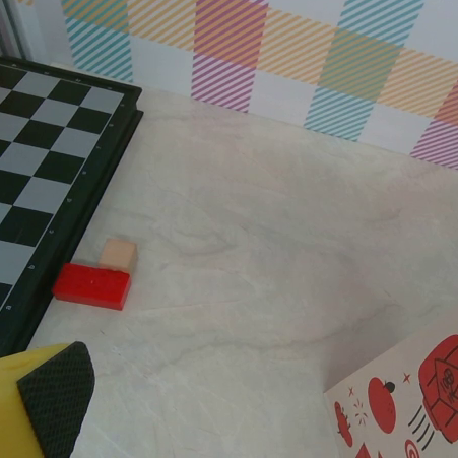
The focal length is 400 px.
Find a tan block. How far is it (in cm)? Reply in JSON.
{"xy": [118, 254], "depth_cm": 39.4}
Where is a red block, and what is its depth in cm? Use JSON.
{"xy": [91, 284], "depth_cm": 38.0}
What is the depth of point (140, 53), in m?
0.553
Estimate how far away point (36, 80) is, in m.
0.494
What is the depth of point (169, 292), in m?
0.414
